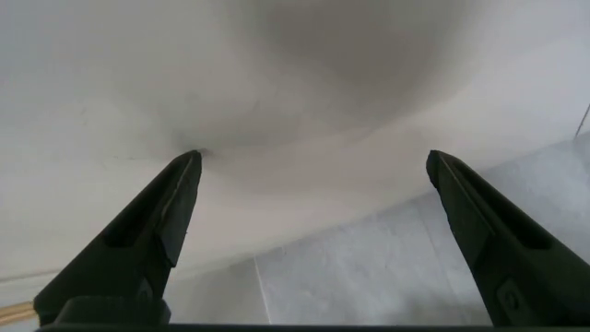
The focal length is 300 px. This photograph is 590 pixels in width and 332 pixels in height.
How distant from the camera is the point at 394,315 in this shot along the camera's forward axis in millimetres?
707

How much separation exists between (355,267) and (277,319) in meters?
0.330

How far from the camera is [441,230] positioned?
641 mm

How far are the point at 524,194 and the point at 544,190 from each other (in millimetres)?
30

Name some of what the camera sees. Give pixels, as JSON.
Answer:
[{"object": "white cabinet door", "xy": [277, 83]}]

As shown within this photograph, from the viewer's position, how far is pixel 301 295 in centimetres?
88.1

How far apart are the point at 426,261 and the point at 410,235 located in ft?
0.206

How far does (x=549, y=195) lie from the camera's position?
52.7 cm

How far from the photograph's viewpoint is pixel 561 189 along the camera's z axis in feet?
1.695

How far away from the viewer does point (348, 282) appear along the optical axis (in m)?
0.791

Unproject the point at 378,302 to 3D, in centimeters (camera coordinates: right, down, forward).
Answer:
(20.7, 33.4, 73.4)

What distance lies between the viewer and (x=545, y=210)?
0.531 metres

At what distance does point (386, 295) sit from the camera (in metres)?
0.721

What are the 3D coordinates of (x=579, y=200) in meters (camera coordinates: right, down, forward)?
(0.482, 0.057, 0.503)
